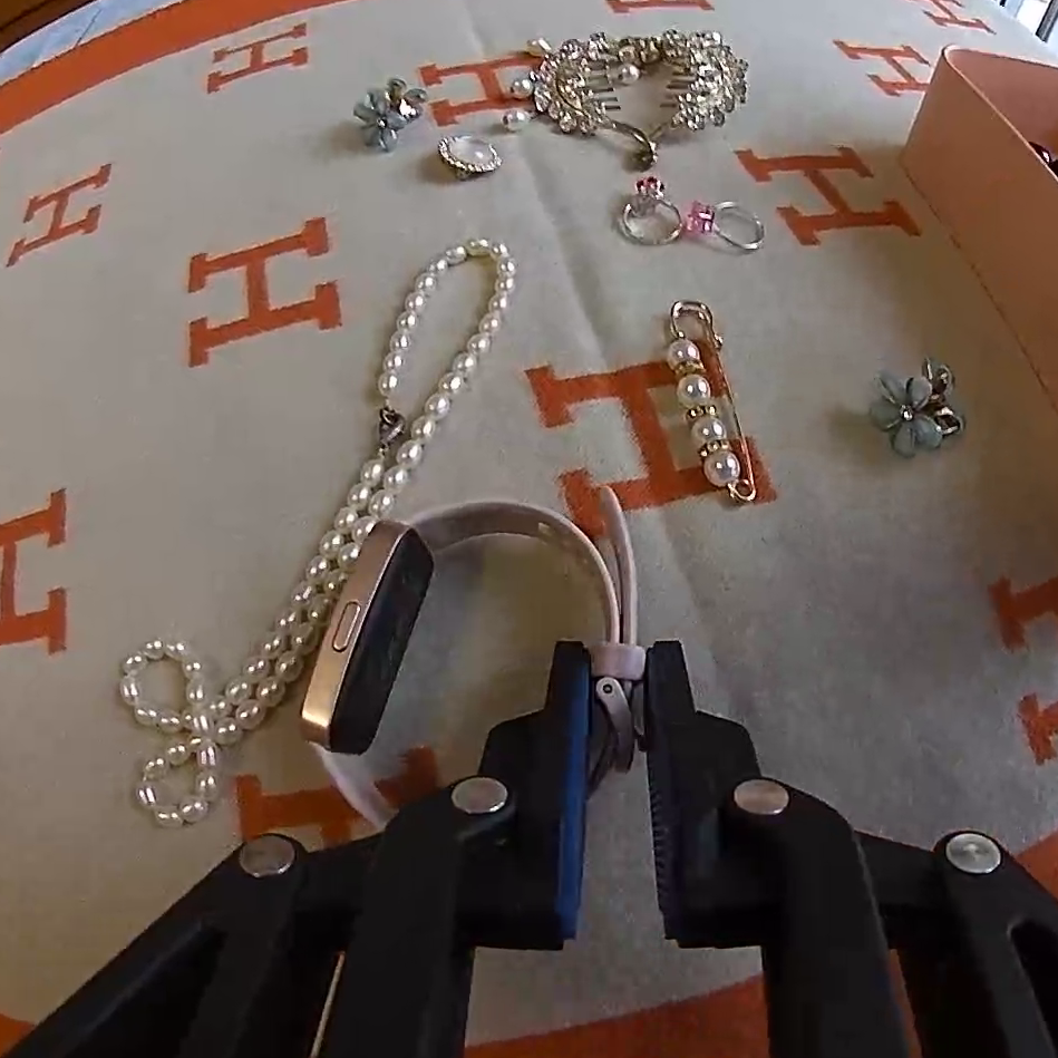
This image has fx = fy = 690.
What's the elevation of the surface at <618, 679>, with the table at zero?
1.7 cm
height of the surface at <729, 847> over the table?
5.1 cm
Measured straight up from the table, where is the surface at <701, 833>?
5.1 cm
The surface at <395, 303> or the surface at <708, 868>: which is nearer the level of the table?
the surface at <395, 303>
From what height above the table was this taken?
13.5 cm
